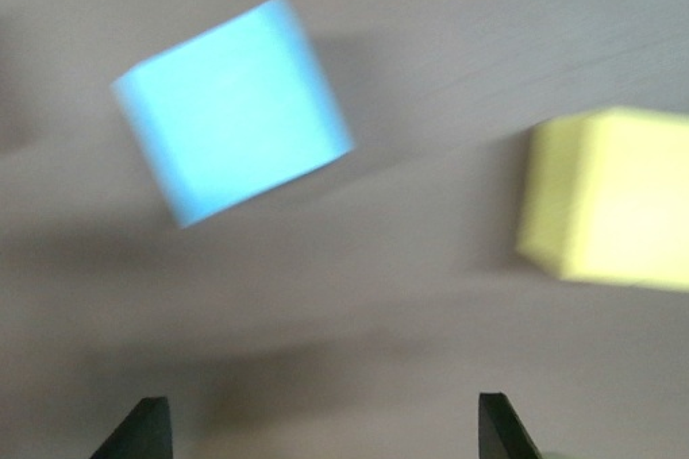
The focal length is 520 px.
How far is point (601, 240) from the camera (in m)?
0.190
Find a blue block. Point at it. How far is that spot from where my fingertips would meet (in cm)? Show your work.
Where the fingertips would meet: at (325, 404), depth ~ 16.4 cm
Blue block: at (231, 111), depth ~ 18.6 cm
Forward = object depth - fingertip depth = 18.6 - 16.4 = 2.2 cm
Right of the fingertips ~ -3.5 cm
Down from the fingertips ~ -9.6 cm
Total distance = sqrt(forward**2 + right**2 + down**2) = sqrt(2.2**2 + (-3.5)**2 + (-9.6)**2) = 10.5 cm
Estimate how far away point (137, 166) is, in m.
0.246
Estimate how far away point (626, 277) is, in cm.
19.2
